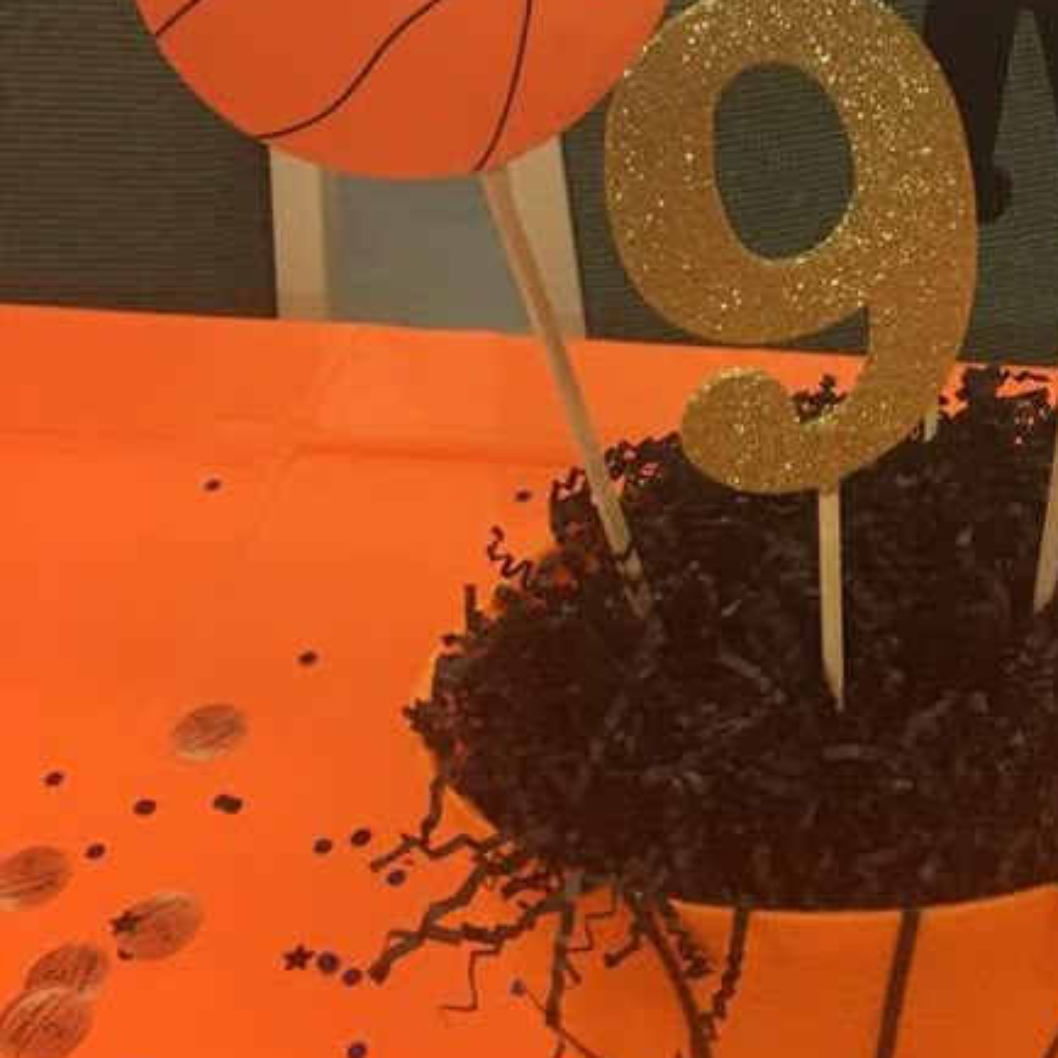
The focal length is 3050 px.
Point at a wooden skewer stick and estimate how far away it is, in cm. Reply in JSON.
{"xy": [559, 369], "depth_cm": 60.7}
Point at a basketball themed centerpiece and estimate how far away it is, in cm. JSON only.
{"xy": [881, 561], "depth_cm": 63.0}
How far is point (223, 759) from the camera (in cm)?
80.0
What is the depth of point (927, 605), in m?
0.620
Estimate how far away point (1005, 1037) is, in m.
0.589
